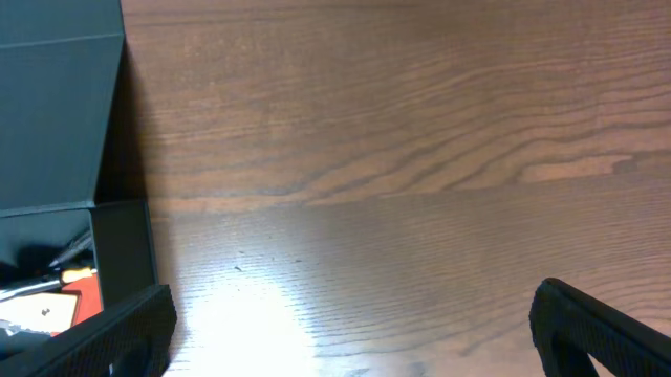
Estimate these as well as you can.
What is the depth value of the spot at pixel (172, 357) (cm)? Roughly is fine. 9 centimeters
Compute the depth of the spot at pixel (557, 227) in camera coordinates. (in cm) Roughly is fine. 35 centimeters
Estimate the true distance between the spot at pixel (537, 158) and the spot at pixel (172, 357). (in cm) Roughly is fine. 37 centimeters
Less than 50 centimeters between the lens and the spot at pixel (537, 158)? Yep
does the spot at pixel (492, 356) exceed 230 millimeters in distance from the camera Yep
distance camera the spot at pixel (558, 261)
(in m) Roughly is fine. 0.36 meters
